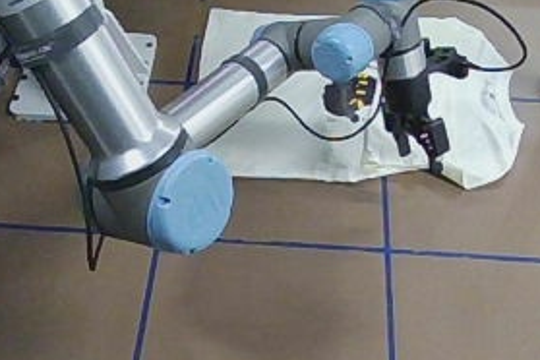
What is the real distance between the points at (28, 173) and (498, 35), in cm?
104.4
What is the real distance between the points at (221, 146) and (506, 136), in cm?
55.3
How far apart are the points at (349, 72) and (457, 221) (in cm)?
41.4
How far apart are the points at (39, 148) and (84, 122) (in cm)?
69.7
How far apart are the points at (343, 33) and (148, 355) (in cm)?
55.8
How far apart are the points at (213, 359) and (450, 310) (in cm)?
39.3
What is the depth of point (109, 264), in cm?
121.9
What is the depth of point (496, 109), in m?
1.436
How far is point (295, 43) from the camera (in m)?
1.047
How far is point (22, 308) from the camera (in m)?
1.166
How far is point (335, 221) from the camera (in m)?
1.274
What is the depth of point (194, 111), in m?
0.962
